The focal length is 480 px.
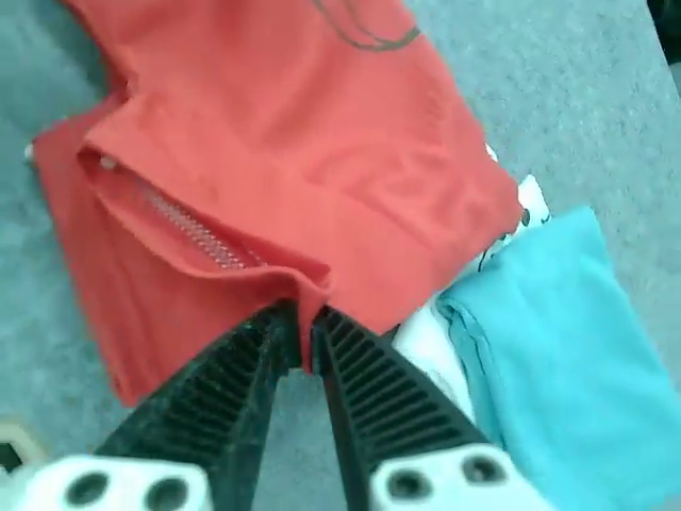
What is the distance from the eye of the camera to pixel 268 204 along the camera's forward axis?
0.631 feet

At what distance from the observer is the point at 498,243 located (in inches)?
10.46

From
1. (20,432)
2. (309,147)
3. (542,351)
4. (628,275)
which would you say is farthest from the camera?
(628,275)

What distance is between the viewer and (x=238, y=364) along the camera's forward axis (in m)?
0.106

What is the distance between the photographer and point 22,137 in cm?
17.3

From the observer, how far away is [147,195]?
168mm

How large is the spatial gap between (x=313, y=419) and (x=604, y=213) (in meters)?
0.265

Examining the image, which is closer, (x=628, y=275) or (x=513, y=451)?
(x=513, y=451)

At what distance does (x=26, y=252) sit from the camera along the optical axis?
6.77 inches

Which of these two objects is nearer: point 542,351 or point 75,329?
point 75,329

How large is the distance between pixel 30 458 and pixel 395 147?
0.191 metres

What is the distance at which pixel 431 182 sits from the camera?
22.8cm

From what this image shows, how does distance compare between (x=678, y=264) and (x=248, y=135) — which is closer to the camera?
(x=248, y=135)

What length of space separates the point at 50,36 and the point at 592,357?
12.16 inches

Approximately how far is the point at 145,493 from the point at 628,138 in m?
0.414

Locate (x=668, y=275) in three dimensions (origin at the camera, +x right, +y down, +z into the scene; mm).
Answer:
(273, 21, 395)

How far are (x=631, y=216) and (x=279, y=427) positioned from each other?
0.313m

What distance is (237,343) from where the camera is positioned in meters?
0.112

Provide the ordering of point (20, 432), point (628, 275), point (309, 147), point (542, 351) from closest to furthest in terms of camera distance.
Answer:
point (20, 432) < point (309, 147) < point (542, 351) < point (628, 275)

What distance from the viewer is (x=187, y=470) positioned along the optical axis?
74mm

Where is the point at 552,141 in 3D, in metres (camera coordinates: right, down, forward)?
(0.147, -0.073, 0.326)

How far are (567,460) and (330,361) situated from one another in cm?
21.2

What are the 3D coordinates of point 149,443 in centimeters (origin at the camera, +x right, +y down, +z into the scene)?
(-3.2, 3.3, 8.3)
